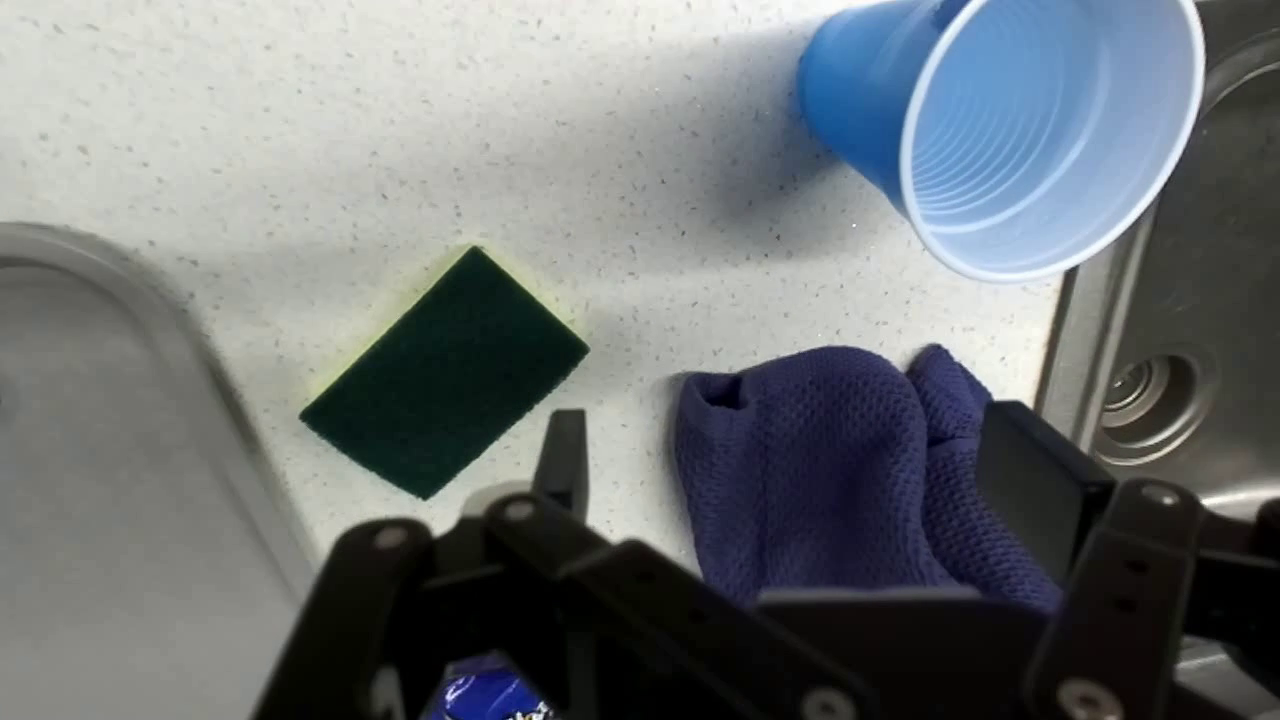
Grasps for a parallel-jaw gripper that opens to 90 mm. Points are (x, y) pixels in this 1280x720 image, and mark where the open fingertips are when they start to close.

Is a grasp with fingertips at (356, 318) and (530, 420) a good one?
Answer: Yes

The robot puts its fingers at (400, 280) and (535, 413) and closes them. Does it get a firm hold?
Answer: Yes

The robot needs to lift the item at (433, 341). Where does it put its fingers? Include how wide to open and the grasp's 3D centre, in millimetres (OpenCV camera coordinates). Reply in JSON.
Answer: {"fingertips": [[366, 308], [521, 430]], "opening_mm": 90, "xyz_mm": [-89, 10, 327]}

